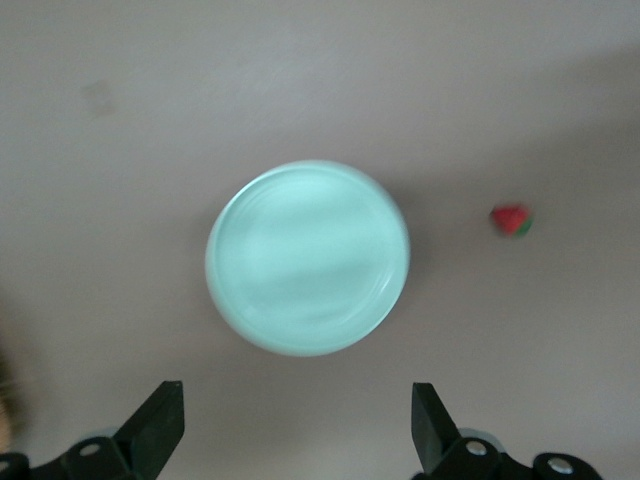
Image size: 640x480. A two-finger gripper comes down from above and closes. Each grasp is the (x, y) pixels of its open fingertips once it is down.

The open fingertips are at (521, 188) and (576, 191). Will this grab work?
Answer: No

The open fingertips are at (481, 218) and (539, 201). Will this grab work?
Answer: No

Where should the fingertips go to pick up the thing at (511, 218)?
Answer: [[482, 230], [541, 215]]

